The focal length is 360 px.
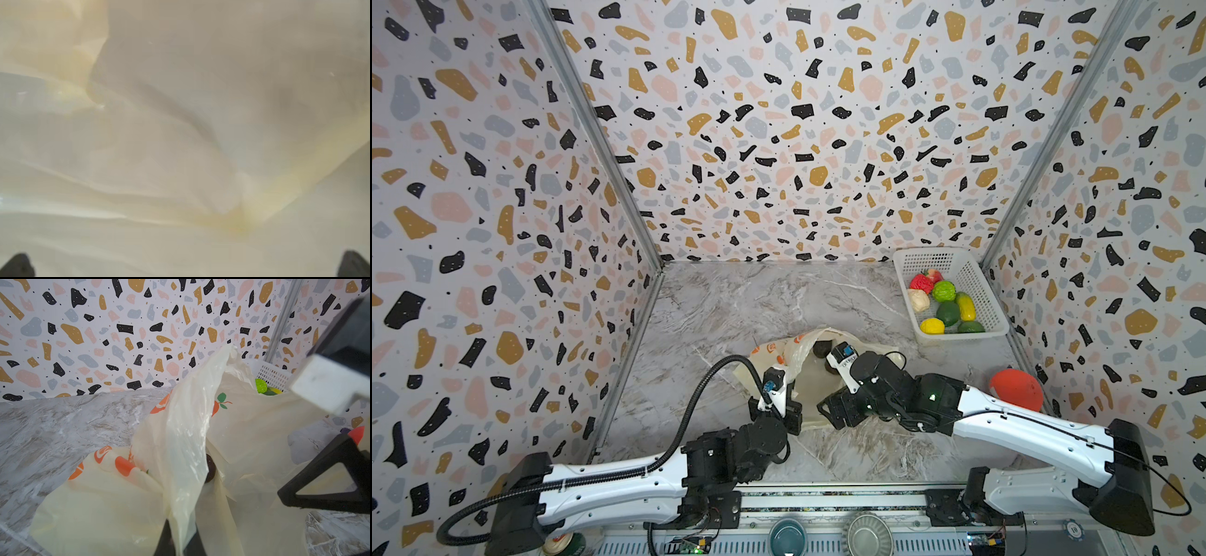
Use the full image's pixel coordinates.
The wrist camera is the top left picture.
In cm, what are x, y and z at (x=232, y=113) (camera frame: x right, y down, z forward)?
(3.4, -1.9, 26.8)

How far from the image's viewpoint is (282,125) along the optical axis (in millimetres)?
258

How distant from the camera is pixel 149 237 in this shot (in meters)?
0.28

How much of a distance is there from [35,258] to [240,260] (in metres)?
0.16

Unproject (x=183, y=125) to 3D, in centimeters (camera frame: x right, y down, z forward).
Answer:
(-0.1, -1.1, 27.9)

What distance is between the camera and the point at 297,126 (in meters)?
0.26

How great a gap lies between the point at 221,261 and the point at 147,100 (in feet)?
0.40

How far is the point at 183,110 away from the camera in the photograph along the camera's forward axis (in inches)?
11.00

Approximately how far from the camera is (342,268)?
9.9 centimetres

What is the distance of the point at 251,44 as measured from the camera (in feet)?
0.87

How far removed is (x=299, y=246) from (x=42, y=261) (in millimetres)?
192

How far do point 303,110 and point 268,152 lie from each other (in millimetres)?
36

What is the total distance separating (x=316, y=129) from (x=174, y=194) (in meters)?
0.11

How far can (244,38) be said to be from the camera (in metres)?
0.27

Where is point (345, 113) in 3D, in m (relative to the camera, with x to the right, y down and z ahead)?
(0.108, -0.018, 0.246)

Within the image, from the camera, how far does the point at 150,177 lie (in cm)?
28.6

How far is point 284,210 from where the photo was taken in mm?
257
